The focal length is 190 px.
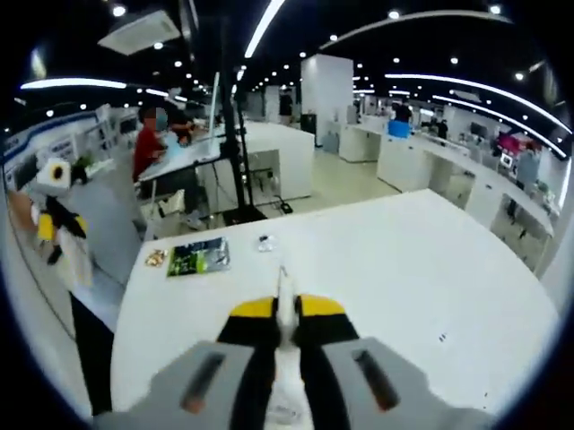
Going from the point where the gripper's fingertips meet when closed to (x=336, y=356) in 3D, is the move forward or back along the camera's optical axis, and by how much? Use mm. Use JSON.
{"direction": "back", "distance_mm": 80}

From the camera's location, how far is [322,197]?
218.0 cm

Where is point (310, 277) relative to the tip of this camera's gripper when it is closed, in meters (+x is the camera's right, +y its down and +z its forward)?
(0.033, 0.073, 0.227)

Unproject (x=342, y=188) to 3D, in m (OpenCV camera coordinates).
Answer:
(0.705, -0.317, 2.380)

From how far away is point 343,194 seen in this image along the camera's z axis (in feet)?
7.316

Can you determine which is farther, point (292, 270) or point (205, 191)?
point (205, 191)

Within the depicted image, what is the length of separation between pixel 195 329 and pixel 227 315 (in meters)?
0.064

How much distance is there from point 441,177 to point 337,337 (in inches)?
126.48

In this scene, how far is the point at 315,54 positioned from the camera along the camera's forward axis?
10.193 ft

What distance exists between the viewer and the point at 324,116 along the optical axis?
3858mm

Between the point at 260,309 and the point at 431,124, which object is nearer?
the point at 260,309

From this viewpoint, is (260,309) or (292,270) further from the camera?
(292,270)

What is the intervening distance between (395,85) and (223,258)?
5.964m

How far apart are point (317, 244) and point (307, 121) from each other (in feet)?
14.049

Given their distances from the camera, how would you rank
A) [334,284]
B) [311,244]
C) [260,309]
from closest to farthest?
[260,309], [334,284], [311,244]

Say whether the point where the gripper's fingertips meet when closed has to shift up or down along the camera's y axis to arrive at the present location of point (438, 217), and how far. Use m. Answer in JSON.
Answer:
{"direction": "up", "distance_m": 0.039}

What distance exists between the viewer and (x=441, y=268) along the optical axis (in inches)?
12.86

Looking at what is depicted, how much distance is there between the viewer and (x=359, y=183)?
2.532 metres

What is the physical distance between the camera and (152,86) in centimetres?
307.0

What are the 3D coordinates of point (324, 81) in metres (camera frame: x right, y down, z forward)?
(0.814, -2.993, 3.442)

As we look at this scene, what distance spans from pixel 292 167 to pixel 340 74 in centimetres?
333.0

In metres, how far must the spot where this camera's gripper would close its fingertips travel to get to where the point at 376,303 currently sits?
0.245

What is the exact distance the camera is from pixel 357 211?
560 mm

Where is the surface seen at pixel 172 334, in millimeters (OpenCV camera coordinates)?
(-201, 212, 228)

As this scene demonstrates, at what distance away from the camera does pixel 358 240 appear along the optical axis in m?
0.444

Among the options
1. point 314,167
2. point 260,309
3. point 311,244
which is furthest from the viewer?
point 314,167

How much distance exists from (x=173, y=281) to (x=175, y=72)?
5.157 metres
